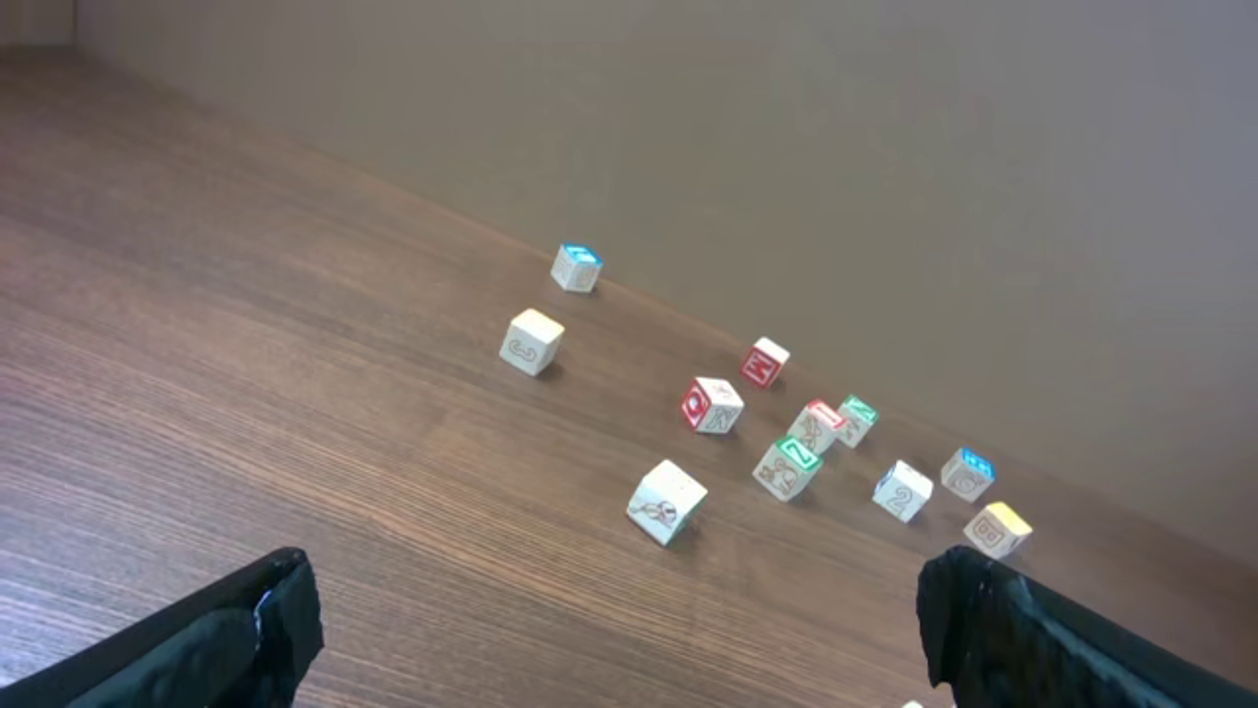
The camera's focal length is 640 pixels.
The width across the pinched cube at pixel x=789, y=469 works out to 3.9cm.
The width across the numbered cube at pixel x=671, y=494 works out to 3.1cm.
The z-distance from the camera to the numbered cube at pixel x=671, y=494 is 34.7cm.
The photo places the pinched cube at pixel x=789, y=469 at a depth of 43.2cm.
